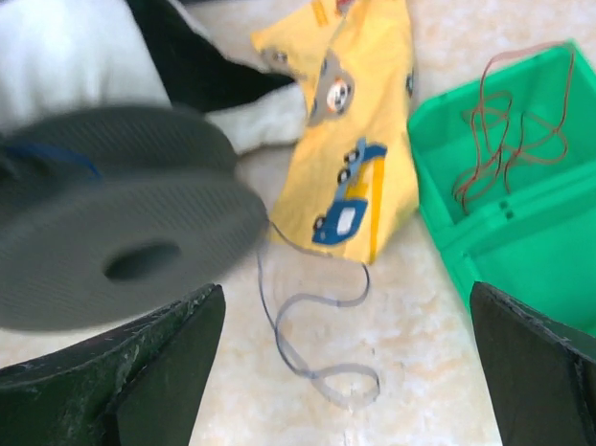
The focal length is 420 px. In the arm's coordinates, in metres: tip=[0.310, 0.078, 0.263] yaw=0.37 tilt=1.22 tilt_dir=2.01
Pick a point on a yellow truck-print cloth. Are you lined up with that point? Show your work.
Yellow truck-print cloth: pixel (338, 45)
Going straight down, the gripper lands at: (397, 344)
Gap right in the image: about -0.052 m
Gap up in the image: about 0.317 m
Image right, in the arm's axes = (cos(yaw), sin(yaw)) = (cos(0.37), sin(0.37)) = (0.932, 0.362)
Image up, in the arm's axes = (-sin(yaw), cos(yaw)) = (-0.362, 0.932)
Move = gap right * image right + gap up * image up = -0.052 * (0.932, 0.362) + 0.317 * (-0.362, 0.932) = (-0.163, 0.277) m
Goal = tip + move = (0.310, 0.078) + (-0.163, 0.277) = (0.147, 0.355) m
Distance to move = sqrt((-0.163)^2 + 0.277^2) = 0.321 m
Lined up (within 0.02 m)? 0.321 >= 0.02, so no
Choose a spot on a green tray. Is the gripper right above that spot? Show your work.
Green tray: pixel (595, 244)
Going straight down, the gripper lands at: (397, 344)
Gap right in the image: about 0.185 m
Gap up in the image: about 0.087 m
Image right, in the arm's axes = (cos(yaw), sin(yaw)) = (cos(0.37), sin(0.37)) = (0.932, 0.362)
Image up, in the arm's axes = (-sin(yaw), cos(yaw)) = (-0.362, 0.932)
Move = gap right * image right + gap up * image up = 0.185 * (0.932, 0.362) + 0.087 * (-0.362, 0.932) = (0.141, 0.148) m
Goal = tip + move = (0.310, 0.078) + (0.141, 0.148) = (0.451, 0.226) m
Distance to move = sqrt(0.141^2 + 0.148^2) = 0.204 m
Lined up (within 0.02 m)? 0.204 >= 0.02, so no
